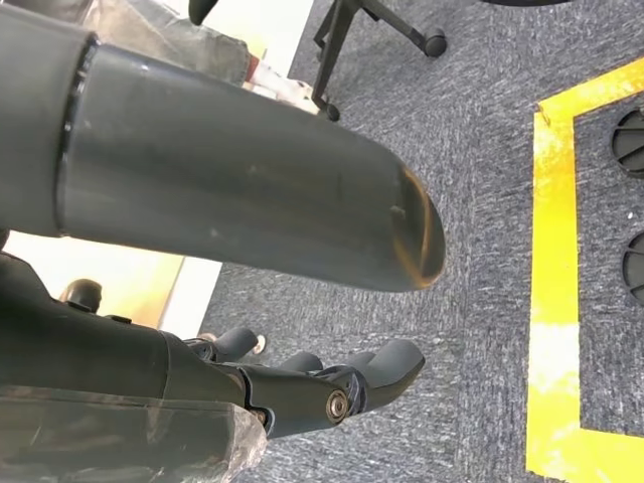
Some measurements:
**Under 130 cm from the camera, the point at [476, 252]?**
Yes.

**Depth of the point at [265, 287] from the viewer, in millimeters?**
1007 mm.

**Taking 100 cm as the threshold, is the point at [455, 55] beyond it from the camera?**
No.

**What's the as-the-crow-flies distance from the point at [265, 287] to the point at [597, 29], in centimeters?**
76 cm.

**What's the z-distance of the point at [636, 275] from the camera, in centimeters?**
43 cm.

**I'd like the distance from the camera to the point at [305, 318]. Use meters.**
0.84 m.

